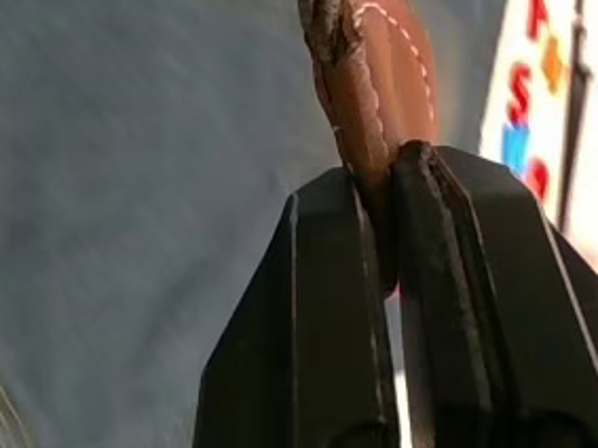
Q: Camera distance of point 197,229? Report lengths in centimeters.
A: Maybe 26.7 cm.
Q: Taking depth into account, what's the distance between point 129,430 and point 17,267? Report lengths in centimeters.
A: Roughly 7.0 cm.
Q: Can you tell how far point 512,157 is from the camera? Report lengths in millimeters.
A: It's 521 mm away.
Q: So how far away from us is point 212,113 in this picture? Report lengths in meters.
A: Estimated at 0.263 m.
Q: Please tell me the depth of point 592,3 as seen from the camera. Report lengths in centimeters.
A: Somewhere near 63.6 cm.
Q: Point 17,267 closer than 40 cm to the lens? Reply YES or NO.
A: YES
